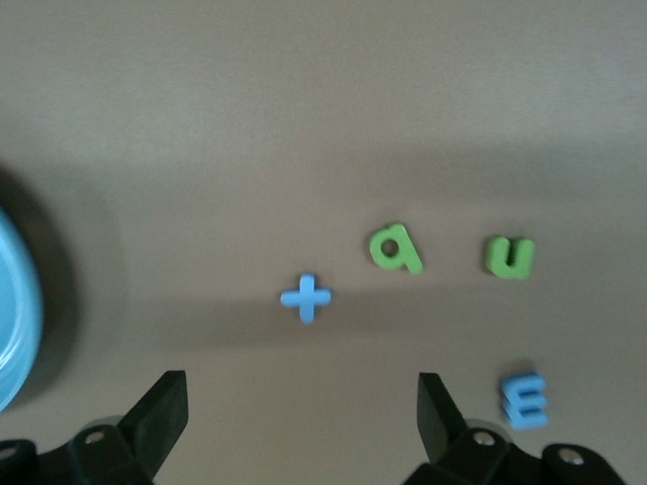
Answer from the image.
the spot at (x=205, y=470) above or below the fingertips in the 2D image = below
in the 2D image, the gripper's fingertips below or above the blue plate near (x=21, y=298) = below
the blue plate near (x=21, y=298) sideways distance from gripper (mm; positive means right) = -161
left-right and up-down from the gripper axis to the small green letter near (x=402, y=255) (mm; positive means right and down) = (55, -52)
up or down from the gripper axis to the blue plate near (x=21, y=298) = up
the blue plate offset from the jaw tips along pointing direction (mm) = 56
